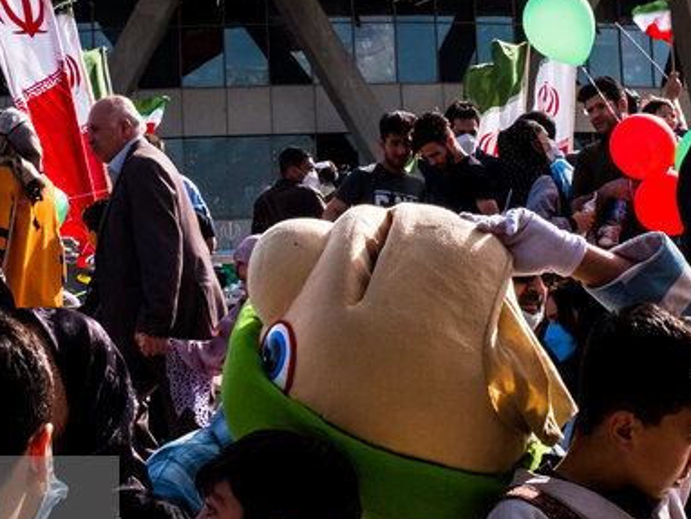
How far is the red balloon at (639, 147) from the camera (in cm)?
686.3
